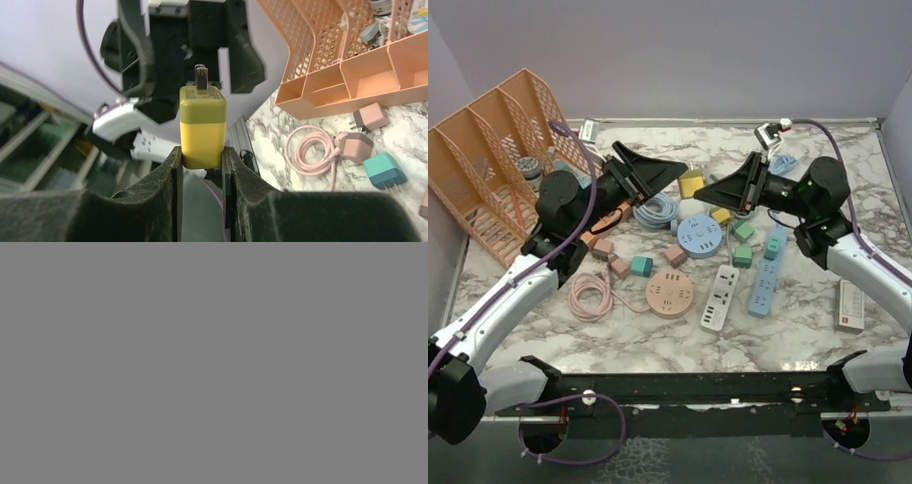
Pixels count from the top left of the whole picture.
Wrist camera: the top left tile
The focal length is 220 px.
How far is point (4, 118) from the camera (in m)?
2.26
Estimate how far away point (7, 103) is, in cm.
235.5
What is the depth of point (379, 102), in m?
0.39
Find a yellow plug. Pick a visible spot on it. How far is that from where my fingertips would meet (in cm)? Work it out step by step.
Where the fingertips would meet: at (205, 149), depth ~ 14.9 cm
Yellow plug: at (203, 128), depth ~ 12.4 cm
Forward = object depth - fingertip depth = 12.4 - 14.9 = -2.5 cm
Right of the fingertips ~ 0.0 cm
Down from the fingertips ~ -1.5 cm
Total distance = sqrt(forward**2 + right**2 + down**2) = sqrt((-2.5)**2 + 0.0**2 + (-1.5)**2) = 2.9 cm
